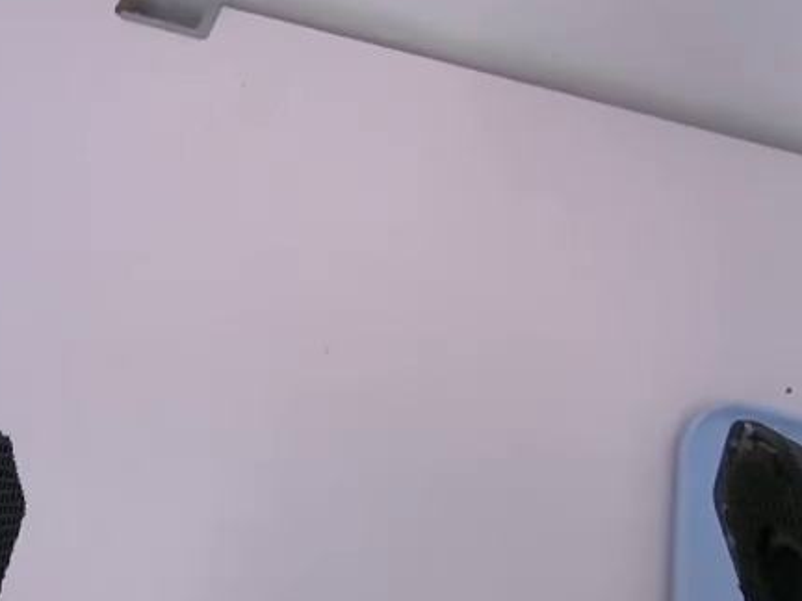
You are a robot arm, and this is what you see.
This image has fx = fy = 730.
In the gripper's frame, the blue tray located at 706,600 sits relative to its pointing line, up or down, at 24.2 cm down.
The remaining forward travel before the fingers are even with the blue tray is 15.1 cm.
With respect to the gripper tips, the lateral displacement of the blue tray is 16.0 cm to the right.
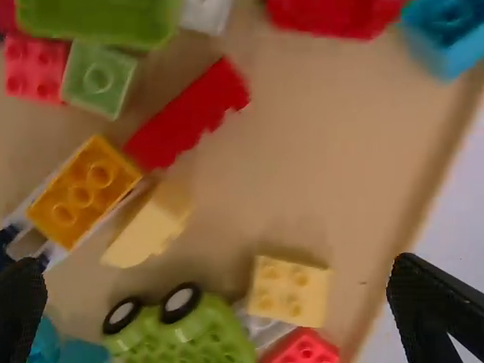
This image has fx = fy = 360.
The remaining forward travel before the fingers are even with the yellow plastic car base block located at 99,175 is 9.2 cm.
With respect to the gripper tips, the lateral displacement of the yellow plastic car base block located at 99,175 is 6.2 cm to the left.
